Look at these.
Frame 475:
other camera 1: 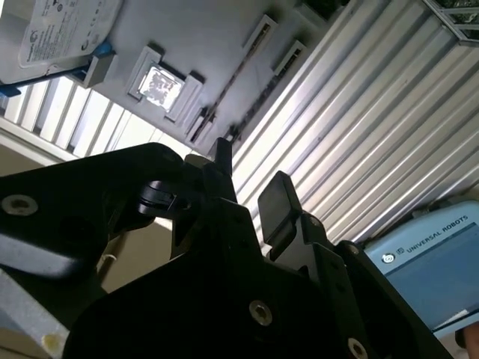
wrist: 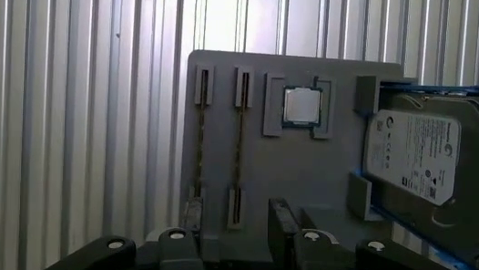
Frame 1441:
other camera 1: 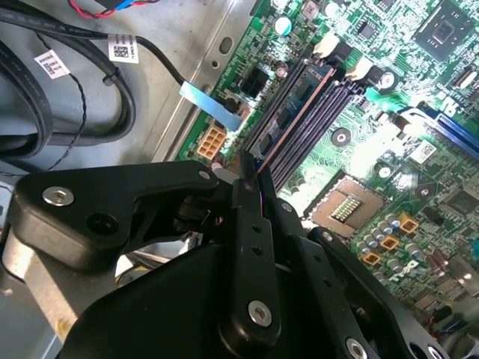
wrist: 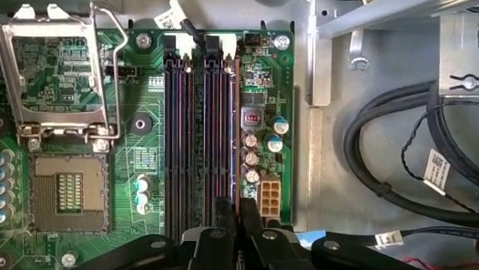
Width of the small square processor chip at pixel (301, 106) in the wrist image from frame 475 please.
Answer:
34 millimeters
